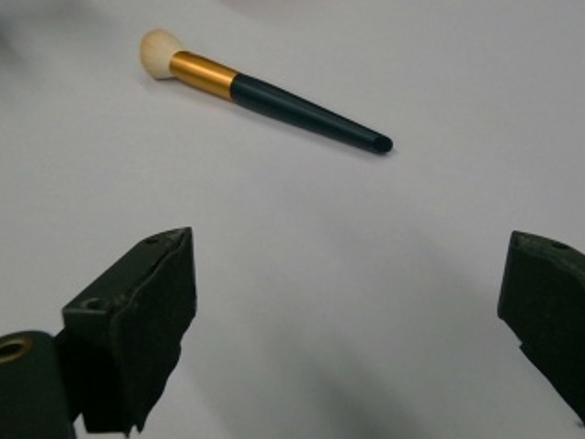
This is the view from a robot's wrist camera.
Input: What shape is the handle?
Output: Long, thin and tapered
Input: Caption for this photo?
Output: A makeup brush lies on a pale surface in front of an open gripper.
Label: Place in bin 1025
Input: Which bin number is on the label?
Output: Bin 1025
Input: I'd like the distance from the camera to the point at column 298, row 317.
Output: 16.2 centimeters
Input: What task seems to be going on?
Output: The open gripper seems to be getting ready to pick up the brush, or has just let it go.
